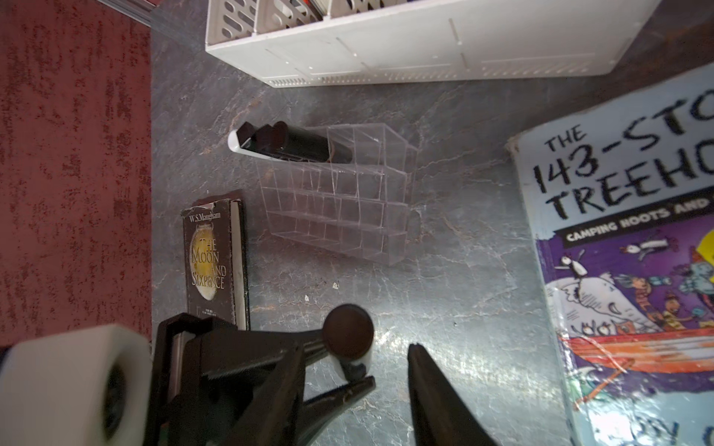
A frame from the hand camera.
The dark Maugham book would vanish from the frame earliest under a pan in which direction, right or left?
right

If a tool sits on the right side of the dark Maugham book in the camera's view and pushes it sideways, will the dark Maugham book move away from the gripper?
yes

